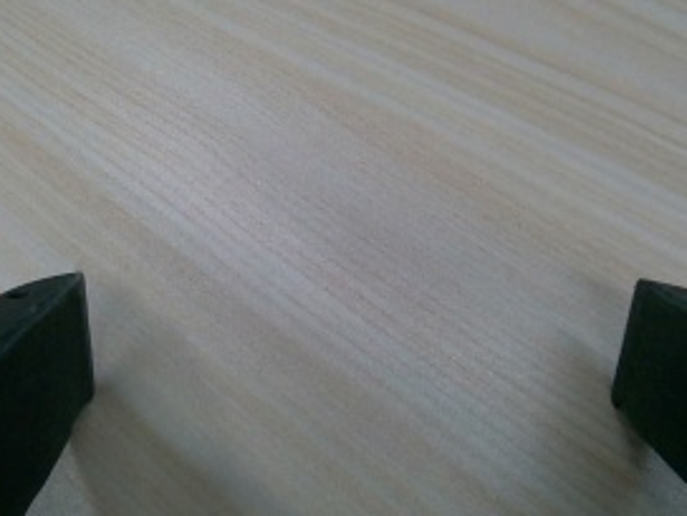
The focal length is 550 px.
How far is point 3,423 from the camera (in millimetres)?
61

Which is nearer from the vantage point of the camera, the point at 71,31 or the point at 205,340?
the point at 205,340

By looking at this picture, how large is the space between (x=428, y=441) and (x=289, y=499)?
0.026 metres

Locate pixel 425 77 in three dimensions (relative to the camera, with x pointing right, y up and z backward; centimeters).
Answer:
(2.0, 4.4, -13.5)

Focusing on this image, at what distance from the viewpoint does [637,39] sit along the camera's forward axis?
14.5 cm

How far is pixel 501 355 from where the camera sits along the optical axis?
10.5 cm

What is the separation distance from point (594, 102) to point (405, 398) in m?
0.086

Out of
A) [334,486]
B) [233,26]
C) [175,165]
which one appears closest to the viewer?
[334,486]

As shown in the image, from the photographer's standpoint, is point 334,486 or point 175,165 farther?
point 175,165

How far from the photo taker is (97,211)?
0.112 meters

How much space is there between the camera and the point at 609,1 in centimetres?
15.1

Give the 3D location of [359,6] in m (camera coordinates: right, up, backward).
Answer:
(0.004, 0.066, -0.145)

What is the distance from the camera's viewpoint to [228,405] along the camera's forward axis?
97 mm

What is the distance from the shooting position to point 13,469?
0.207 feet

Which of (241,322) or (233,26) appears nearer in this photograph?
(241,322)

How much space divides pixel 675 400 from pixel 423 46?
0.098 meters

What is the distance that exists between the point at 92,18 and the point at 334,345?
107mm

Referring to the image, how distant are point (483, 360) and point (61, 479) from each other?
0.253ft

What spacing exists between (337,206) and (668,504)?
0.257ft

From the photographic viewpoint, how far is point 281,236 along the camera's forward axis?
11.3 cm

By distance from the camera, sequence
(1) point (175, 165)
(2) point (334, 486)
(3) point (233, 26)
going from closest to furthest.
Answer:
(2) point (334, 486) → (1) point (175, 165) → (3) point (233, 26)

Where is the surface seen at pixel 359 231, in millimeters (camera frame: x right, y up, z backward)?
(3, 6, -114)

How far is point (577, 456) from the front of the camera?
0.319ft
